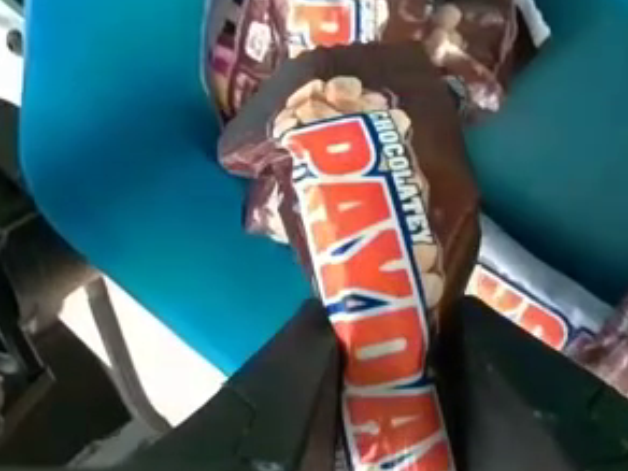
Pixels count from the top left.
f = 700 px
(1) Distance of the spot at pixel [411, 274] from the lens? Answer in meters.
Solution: 0.092
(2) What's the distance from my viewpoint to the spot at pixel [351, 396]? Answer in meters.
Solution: 0.090
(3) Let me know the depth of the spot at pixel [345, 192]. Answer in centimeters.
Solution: 9.4
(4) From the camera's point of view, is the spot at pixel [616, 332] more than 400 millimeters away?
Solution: nope
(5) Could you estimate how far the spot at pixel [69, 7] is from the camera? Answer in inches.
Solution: 5.9
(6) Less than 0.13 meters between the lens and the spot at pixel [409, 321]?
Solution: yep
